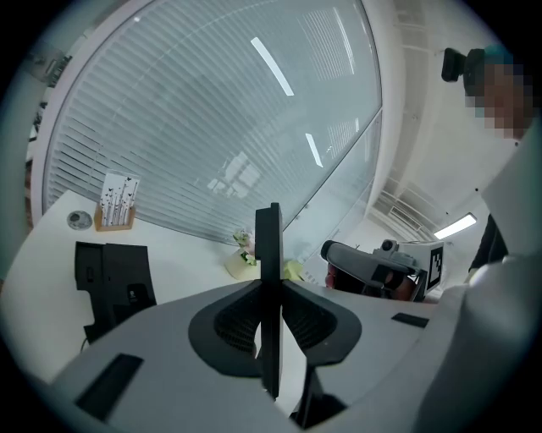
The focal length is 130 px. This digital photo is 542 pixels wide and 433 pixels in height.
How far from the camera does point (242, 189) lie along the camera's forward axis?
50.0 cm

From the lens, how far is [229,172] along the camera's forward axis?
42.8cm

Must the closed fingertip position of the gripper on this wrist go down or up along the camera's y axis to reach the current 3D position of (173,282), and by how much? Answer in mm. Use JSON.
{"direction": "down", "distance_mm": 106}

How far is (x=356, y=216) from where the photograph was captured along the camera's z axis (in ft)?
7.547

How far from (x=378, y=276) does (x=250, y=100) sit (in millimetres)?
508

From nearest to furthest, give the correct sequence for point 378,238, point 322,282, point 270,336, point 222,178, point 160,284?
point 270,336 < point 160,284 < point 222,178 < point 322,282 < point 378,238

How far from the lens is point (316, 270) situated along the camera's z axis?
99.7cm

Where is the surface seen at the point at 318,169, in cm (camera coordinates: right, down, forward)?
(28.0, -28.3, 70.8)

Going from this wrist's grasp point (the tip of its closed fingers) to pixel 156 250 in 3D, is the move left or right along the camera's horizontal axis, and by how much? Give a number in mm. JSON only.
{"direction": "left", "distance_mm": 317}

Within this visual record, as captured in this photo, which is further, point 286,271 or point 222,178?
point 286,271

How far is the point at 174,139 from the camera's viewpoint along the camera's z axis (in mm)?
265

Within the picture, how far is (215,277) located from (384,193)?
4.174 m

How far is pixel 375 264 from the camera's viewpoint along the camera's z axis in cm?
10.9

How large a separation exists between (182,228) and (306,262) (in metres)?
0.968

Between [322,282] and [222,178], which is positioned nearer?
[222,178]

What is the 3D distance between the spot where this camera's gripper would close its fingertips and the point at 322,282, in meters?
1.043

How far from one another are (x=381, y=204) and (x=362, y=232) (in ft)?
3.411

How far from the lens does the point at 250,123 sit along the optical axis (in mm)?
361

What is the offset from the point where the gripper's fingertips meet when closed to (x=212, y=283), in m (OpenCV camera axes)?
(-0.182, 0.145, 0.227)

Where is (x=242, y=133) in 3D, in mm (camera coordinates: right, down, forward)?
(-91, -275, 369)

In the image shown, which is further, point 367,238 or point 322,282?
point 367,238

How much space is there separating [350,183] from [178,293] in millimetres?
1442

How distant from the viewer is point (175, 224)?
404mm

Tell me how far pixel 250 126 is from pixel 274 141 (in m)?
0.119

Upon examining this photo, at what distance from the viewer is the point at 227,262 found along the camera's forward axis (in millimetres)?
451

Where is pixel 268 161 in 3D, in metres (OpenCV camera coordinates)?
(-0.011, -0.227, 0.490)

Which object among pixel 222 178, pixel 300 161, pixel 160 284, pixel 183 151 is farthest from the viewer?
pixel 300 161
